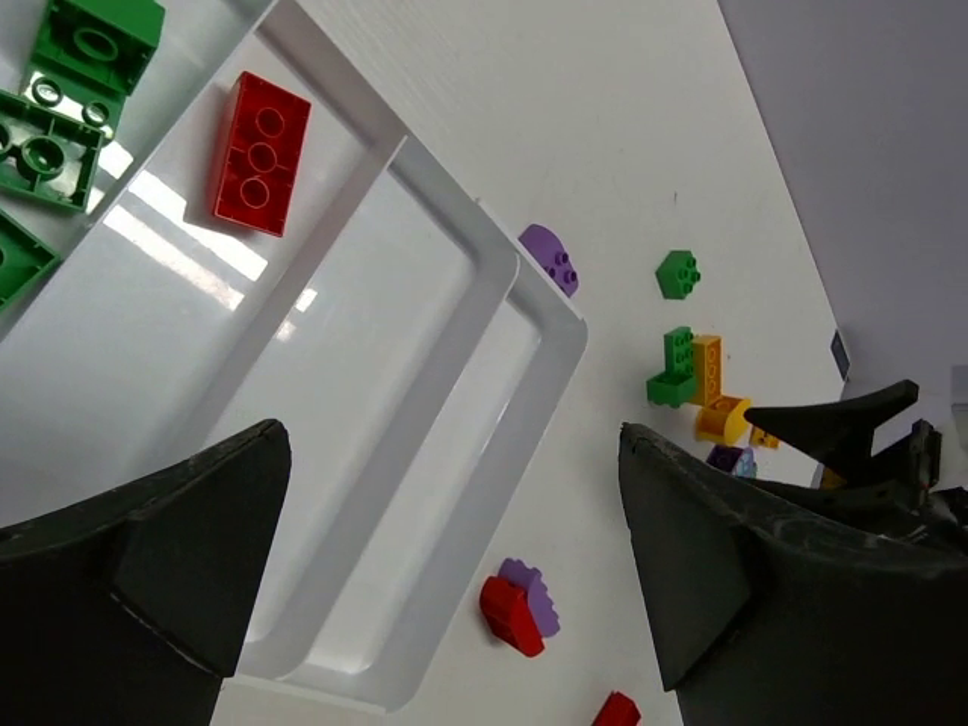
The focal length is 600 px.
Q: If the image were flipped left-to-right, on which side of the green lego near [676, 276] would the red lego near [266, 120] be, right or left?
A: Right
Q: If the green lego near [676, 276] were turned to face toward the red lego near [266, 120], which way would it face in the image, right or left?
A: Left
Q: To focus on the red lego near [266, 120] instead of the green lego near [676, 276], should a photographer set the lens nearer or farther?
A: Nearer
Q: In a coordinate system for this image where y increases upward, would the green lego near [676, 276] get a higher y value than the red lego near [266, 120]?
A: No
